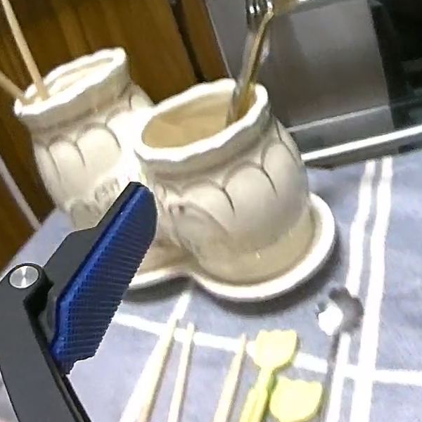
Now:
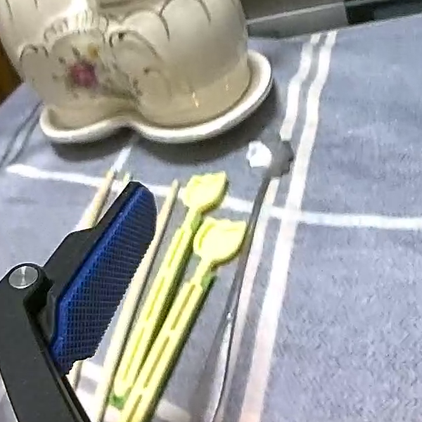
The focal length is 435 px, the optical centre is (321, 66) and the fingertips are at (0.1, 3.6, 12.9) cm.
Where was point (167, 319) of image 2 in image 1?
out of view
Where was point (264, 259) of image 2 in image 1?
[342, 418]
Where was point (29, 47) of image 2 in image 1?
[79, 203]
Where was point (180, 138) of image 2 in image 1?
[246, 298]
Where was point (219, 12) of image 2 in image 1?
[283, 180]
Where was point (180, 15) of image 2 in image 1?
[244, 188]
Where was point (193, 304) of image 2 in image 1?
out of view
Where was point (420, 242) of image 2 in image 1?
out of view
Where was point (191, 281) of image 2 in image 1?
out of view
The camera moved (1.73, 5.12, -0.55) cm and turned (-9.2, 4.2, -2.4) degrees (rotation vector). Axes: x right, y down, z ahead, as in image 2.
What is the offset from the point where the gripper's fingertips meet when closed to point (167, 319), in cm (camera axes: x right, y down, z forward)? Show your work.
In image 1: out of view, so can't triangulate
Depth ≈ 15.4 cm
Right of the camera ≈ -6.6 cm
Down from the camera ≈ 10.9 cm
Offset = (right, down, depth) - fingertips = (-6.6, 10.9, 15.4) - (0.1, 3.6, 12.9) = (-6.7, 7.3, 2.5) cm
Is that point where the fingertips would close? no
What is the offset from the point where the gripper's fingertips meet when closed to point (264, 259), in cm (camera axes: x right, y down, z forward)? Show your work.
In image 1: (342, 418)
Lens distortion: too large to triangulate
Depth ≈ 18.4 cm
Right of the camera ≈ -2.6 cm
Down from the camera ≈ 8.9 cm
Offset = (right, down, depth) - fingertips = (-2.6, 8.9, 18.4) - (0.1, 3.6, 12.9) = (-2.7, 5.3, 5.5) cm
Is that point where the fingertips would close? no
